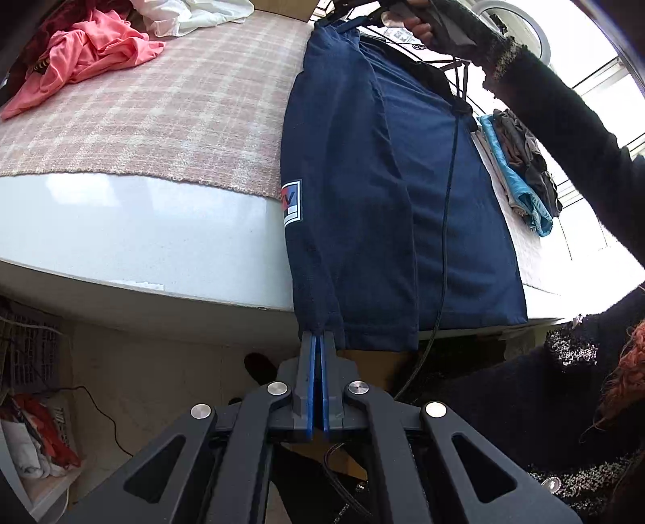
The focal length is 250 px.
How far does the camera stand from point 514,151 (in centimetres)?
41.5

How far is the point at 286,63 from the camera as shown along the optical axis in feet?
0.83

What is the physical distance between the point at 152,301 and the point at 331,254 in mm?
130

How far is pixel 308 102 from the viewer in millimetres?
215

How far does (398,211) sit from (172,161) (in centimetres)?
19.5

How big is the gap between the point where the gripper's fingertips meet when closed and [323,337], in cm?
1.5

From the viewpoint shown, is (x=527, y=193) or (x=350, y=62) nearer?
(x=350, y=62)

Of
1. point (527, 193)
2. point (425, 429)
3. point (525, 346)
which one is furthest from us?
point (525, 346)

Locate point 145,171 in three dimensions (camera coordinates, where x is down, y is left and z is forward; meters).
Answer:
(-0.076, 0.129, 0.139)

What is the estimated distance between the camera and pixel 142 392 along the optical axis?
698 mm

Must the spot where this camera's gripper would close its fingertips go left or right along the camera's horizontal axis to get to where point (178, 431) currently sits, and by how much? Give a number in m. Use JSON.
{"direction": "left", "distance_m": 0.042}

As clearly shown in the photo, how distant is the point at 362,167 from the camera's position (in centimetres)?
21.8

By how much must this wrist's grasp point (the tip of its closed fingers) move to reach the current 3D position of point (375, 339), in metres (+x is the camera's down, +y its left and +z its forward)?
(0.014, -0.042, 0.047)

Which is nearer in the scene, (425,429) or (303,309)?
(425,429)

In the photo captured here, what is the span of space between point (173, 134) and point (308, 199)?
13.0 cm

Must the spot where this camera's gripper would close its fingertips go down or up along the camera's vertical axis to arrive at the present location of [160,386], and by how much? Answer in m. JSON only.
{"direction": "down", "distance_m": 0.402}

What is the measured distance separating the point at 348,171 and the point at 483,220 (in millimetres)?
265

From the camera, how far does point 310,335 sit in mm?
122

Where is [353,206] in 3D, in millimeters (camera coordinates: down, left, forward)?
(-56, -28, 200)

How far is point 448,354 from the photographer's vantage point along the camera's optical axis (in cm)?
74.5

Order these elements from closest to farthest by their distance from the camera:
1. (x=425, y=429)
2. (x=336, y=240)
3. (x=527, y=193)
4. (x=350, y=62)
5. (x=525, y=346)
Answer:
(x=425, y=429) → (x=336, y=240) → (x=350, y=62) → (x=527, y=193) → (x=525, y=346)

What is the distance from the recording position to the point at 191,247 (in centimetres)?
14.4

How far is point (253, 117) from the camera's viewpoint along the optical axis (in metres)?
0.20

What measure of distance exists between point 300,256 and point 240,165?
92 mm

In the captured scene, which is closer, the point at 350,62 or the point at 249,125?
the point at 249,125

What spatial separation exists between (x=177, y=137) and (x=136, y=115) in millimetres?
60

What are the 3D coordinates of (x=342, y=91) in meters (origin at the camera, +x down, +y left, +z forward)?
(-0.221, -0.028, 0.243)
